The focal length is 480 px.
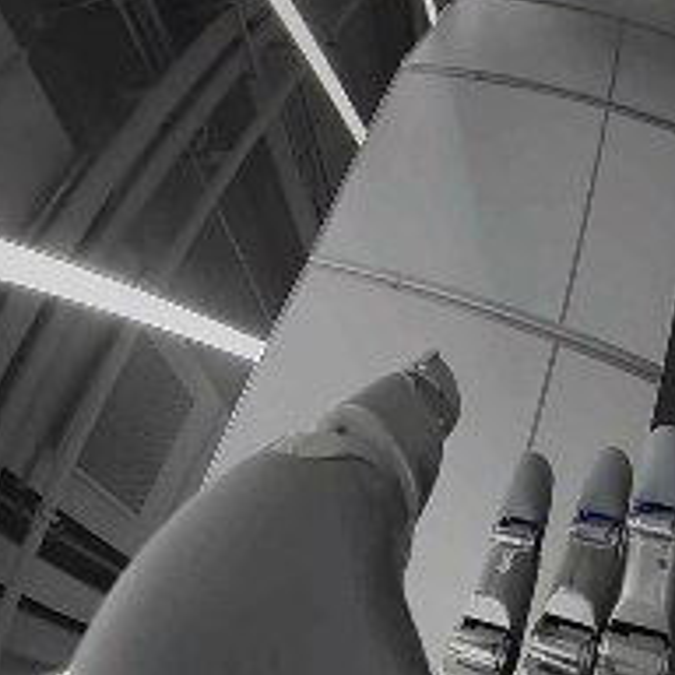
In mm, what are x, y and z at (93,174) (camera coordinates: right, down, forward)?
(-1051, -622, 1971)

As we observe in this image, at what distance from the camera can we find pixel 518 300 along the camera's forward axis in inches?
51.38

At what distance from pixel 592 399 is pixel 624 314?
245mm

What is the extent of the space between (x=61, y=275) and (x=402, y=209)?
108.1 centimetres

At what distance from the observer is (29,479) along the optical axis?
7.048ft

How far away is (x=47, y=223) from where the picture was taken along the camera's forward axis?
1.99 m

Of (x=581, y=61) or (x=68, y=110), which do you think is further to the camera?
(x=68, y=110)

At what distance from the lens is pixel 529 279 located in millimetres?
1326

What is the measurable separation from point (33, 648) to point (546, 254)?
2.95m

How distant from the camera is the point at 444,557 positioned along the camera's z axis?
41.19 inches

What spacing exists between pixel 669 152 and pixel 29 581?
3272 mm

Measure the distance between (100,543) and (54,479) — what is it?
0.82 meters

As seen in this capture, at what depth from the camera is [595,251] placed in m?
1.31

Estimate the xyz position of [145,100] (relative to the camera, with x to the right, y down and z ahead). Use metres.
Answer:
(-0.898, -0.945, 2.175)

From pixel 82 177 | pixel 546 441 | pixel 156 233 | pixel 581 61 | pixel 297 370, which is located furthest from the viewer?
pixel 156 233

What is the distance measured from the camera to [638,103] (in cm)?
154.2

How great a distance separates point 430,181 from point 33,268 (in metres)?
1.26

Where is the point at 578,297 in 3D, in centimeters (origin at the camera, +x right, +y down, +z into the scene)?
(66.8, -12.1, 125.7)

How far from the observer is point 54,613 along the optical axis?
235.0 cm

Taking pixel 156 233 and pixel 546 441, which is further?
pixel 156 233

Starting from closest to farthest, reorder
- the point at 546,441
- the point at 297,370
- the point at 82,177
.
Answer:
the point at 546,441, the point at 297,370, the point at 82,177

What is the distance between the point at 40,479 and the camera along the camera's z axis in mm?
2190
